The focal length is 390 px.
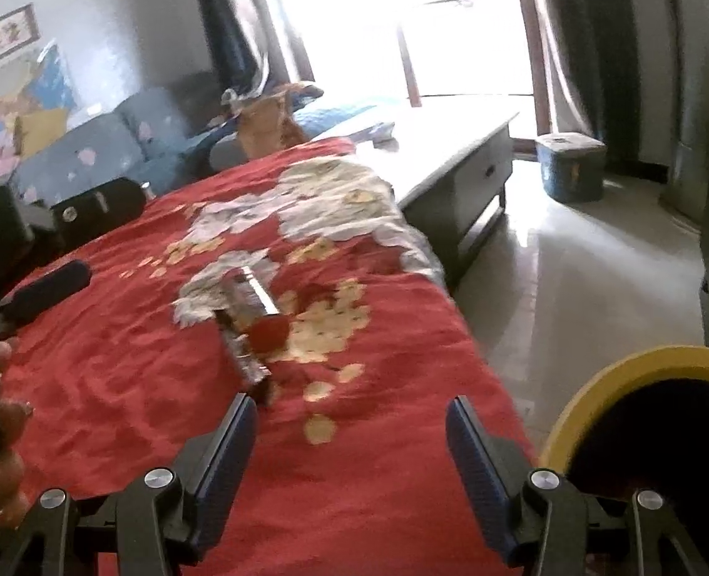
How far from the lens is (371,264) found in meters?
0.300

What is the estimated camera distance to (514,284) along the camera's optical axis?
1150 mm

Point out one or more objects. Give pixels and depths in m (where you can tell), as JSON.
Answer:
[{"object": "yellow-rimmed trash bin", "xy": [686, 366]}, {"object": "blue box", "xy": [571, 164], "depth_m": 1.349}, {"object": "grey coffee table", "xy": [467, 159], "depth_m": 1.023}, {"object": "silvery wrapper", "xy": [250, 297], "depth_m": 0.271}]

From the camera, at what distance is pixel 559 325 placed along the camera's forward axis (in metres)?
0.971

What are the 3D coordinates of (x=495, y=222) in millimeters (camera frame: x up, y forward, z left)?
(259, 1418, -551)

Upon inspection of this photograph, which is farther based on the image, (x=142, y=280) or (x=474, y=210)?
(x=474, y=210)

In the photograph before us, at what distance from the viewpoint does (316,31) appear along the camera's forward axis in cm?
228.3

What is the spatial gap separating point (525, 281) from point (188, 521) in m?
1.234

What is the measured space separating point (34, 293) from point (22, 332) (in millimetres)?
401

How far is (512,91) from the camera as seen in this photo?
1.900 meters

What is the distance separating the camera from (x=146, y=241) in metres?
0.513

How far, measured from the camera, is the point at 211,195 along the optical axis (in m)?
0.613

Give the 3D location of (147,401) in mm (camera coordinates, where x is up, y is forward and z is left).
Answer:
(-81, 243, 151)

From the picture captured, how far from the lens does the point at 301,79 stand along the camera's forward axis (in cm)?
253.3

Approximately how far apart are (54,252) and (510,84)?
7.722 ft

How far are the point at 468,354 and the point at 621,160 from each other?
188.6 centimetres

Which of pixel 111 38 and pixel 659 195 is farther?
pixel 111 38

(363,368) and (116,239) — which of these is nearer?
(363,368)
